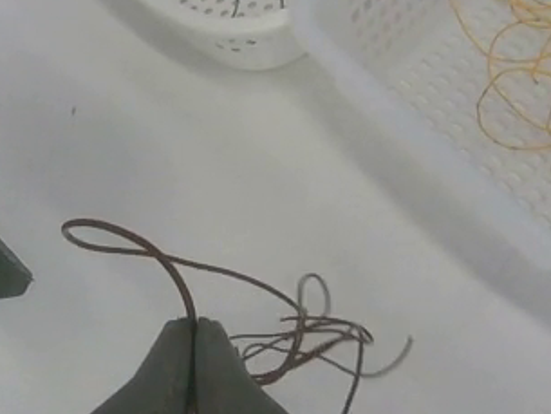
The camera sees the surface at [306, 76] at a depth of 19.7 in.
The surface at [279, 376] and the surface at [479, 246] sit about 5.7 in from each other.
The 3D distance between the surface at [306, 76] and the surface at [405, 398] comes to 8.9 in.
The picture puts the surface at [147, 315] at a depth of 17.4 in.
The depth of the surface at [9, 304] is 17.8 in.
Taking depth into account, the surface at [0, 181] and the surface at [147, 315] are 5.9 in apart.
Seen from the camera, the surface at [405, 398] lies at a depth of 16.2 in.
